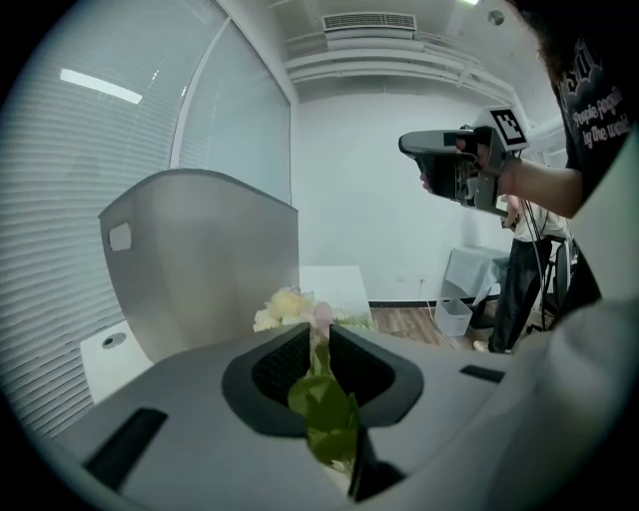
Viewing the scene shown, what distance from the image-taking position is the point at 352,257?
1642 millimetres

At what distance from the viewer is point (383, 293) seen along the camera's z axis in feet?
5.582

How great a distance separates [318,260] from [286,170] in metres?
1.007

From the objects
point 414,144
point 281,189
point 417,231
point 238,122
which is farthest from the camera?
point 417,231

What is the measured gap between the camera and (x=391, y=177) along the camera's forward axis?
4.658 feet

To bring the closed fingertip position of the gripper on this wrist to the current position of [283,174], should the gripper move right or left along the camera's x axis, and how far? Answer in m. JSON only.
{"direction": "left", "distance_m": 0.345}

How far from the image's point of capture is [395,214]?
58.77 inches

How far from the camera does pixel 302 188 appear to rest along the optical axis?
1555 mm

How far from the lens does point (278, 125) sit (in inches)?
44.06

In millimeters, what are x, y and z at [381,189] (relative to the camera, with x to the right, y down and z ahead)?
(660, -684, 1463)

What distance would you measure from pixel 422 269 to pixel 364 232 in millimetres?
847

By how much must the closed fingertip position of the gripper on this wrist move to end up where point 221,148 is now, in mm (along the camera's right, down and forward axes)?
(-497, -576, 468)

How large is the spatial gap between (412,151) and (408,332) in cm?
159.6

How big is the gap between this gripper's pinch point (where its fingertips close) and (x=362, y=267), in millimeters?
1622

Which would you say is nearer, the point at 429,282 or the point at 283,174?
the point at 283,174

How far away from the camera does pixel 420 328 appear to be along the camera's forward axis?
128.0cm

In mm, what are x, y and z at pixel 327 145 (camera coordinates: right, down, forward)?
(91, -1196, 1452)

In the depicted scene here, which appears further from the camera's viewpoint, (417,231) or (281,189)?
(417,231)

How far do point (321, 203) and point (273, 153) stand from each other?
27.37 inches

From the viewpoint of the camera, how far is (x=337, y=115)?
1.374 m

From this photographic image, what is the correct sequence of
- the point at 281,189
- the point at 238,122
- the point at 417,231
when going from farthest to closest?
1. the point at 417,231
2. the point at 281,189
3. the point at 238,122

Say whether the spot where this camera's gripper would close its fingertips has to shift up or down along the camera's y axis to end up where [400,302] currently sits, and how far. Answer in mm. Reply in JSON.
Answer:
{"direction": "down", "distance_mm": 560}

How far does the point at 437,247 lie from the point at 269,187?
1.853 meters

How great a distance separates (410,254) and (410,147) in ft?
5.450

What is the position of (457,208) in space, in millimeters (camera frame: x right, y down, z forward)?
(1605, -528, 1350)

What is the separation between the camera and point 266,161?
98.7 centimetres

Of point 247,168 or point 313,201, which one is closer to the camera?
point 247,168
